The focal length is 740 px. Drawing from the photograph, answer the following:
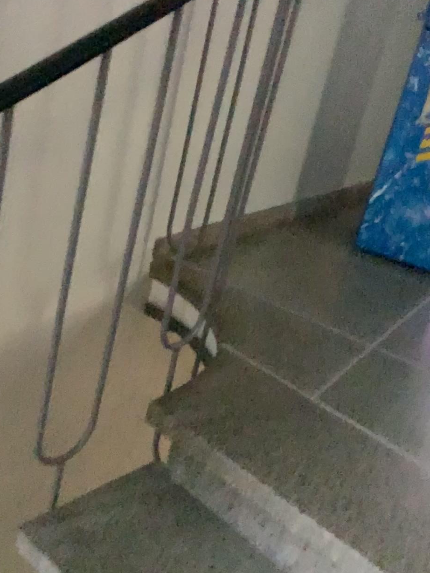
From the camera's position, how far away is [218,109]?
2.17 meters

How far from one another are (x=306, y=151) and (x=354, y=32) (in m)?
0.53

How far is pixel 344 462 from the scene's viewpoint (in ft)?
4.84

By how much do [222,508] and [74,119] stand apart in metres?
0.93

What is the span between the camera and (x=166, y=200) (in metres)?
2.15

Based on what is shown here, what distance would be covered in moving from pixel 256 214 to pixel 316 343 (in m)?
0.94

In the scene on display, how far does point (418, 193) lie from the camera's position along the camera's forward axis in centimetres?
271

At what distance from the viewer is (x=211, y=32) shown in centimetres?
204

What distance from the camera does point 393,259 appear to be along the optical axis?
2.75 m

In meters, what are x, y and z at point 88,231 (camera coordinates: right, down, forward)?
(-0.35, -0.15, 2.01)

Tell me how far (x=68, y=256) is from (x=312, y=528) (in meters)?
0.64

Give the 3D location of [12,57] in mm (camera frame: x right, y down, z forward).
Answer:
(-415, -470, 1486)

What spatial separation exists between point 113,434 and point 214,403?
3.24 ft

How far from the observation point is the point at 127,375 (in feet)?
8.00

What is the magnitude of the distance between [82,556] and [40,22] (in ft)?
3.47

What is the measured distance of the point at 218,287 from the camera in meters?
1.80

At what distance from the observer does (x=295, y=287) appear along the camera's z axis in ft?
7.51

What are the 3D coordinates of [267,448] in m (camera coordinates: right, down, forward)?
(0.10, 0.32, 1.46)
